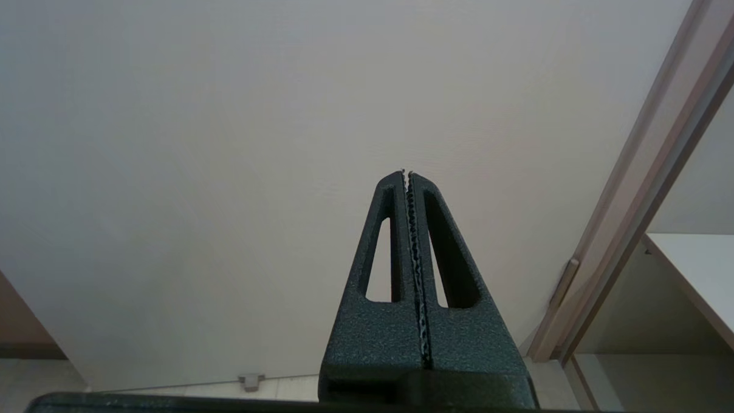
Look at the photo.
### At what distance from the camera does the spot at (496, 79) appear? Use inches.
18.7 in.

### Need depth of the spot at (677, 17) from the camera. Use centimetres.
44.7 cm.

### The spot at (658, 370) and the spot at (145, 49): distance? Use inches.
43.3 in.

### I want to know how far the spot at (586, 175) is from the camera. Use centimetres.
58.2 cm.

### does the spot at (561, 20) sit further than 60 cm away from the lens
No.

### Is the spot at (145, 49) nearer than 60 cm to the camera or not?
Yes.

